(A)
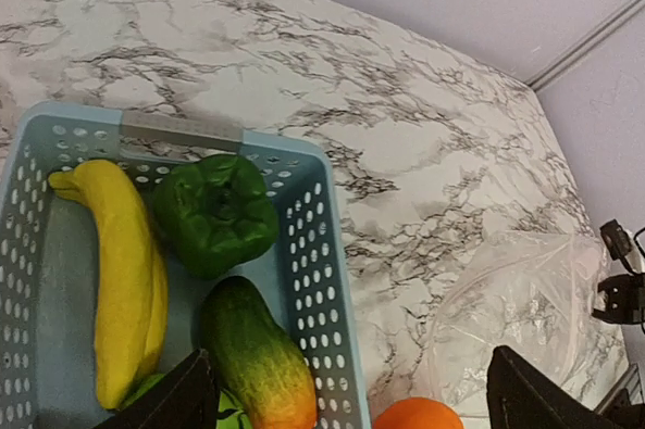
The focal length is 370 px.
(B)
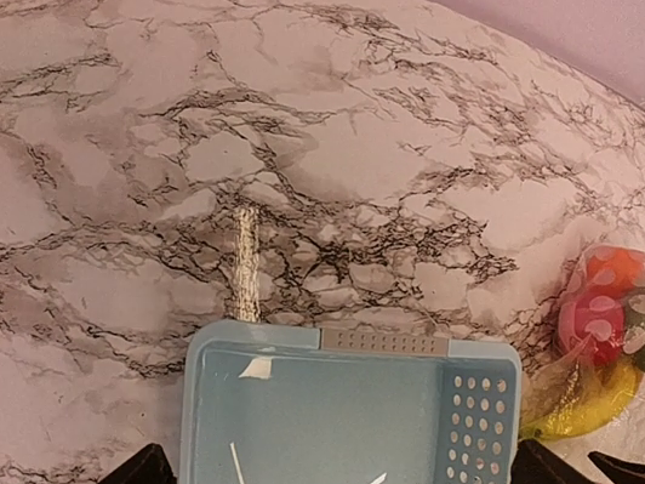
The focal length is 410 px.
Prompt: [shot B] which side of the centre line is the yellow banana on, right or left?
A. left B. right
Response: B

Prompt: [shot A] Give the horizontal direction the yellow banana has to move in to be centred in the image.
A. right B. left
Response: A

